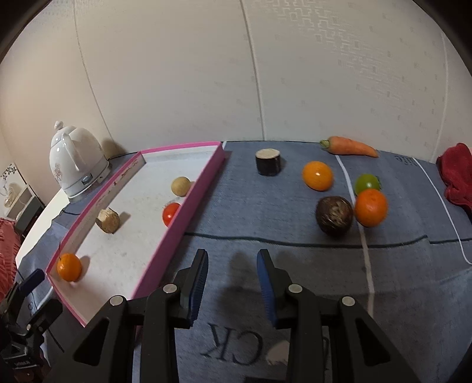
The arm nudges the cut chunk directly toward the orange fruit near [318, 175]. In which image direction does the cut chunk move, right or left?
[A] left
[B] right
B
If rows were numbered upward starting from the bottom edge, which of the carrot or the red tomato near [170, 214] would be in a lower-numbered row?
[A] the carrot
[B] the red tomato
B
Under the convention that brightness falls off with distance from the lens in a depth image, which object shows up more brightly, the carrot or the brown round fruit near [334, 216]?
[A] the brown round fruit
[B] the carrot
A
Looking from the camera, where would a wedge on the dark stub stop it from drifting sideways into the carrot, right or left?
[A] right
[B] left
A
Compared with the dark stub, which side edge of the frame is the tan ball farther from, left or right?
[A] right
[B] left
A
